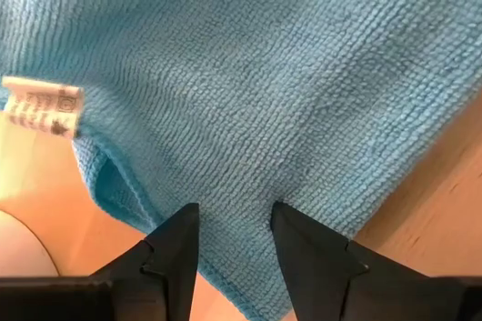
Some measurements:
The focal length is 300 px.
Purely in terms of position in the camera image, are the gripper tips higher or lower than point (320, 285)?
higher
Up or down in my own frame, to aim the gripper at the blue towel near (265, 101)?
up
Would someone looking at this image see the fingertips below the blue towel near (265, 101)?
yes
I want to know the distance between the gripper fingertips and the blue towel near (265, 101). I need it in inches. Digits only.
1.7
